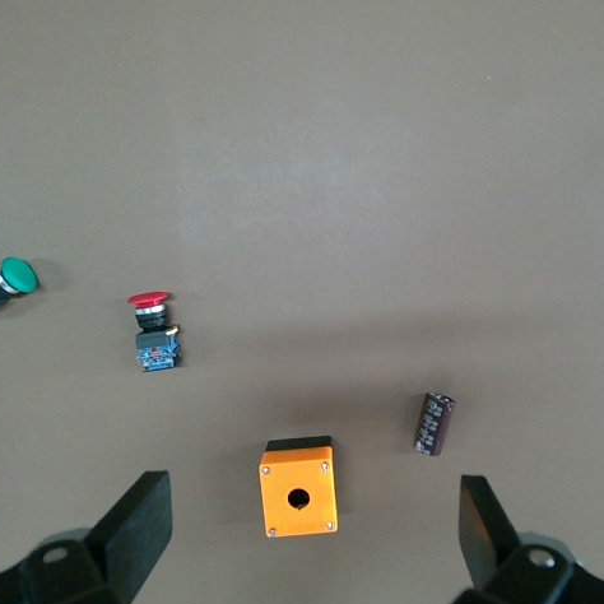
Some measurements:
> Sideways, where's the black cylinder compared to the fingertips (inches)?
4.1 in to the right
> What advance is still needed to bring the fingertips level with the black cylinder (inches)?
13.7 in
